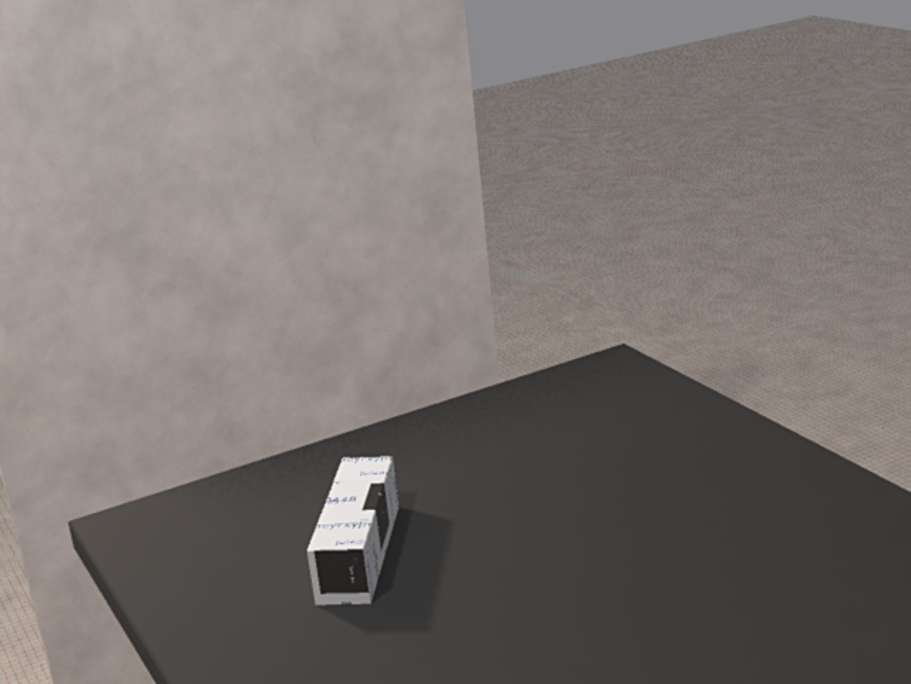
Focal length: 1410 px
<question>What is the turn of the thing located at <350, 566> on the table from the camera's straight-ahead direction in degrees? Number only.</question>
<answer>9</answer>
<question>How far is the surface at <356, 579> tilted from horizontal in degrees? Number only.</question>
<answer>90</answer>
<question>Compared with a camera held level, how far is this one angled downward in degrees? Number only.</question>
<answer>23</answer>
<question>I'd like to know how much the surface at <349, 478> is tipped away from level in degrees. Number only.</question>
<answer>0</answer>
